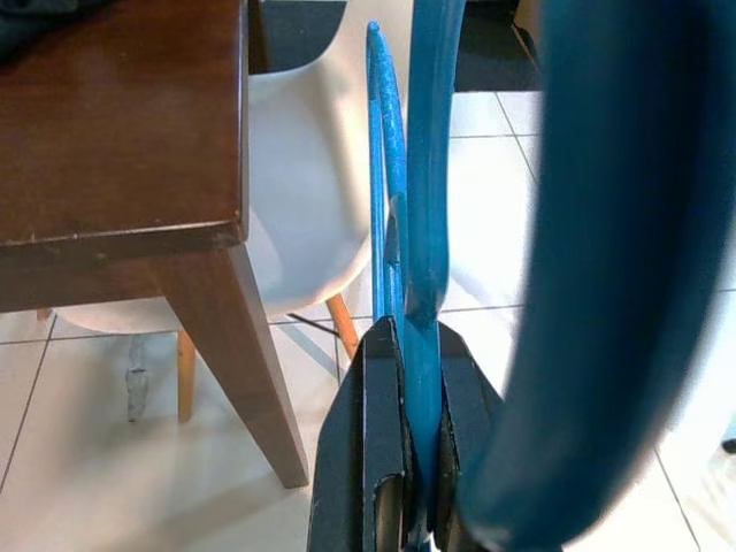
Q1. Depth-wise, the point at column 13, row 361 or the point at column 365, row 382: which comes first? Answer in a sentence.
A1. The point at column 365, row 382 is closer.

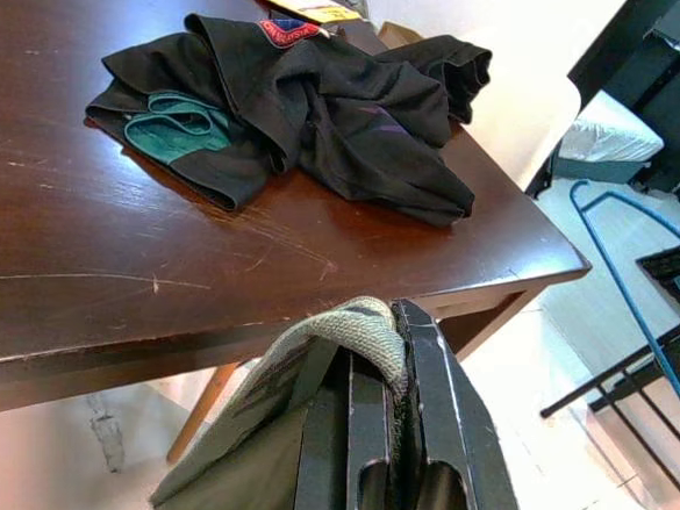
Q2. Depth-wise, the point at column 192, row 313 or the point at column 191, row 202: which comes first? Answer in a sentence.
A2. The point at column 192, row 313 is closer.

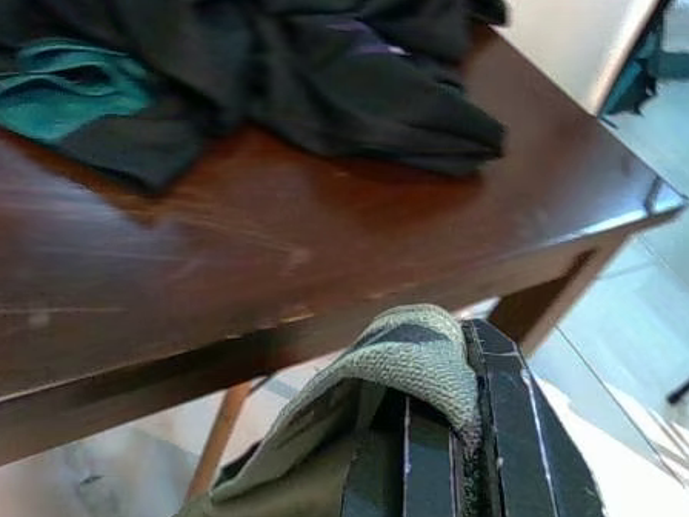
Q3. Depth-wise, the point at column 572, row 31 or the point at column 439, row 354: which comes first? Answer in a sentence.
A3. The point at column 439, row 354 is closer.

